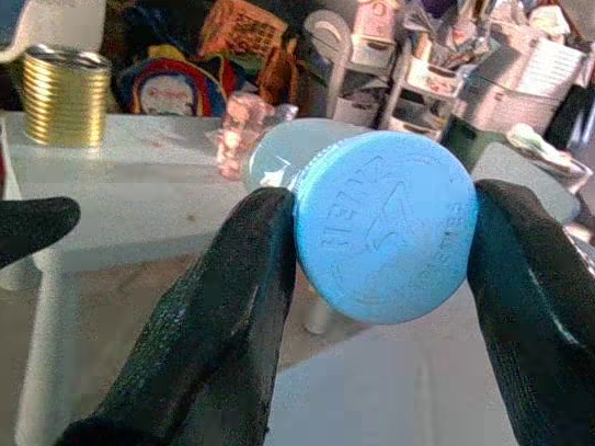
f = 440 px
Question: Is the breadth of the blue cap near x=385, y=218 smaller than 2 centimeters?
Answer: No.

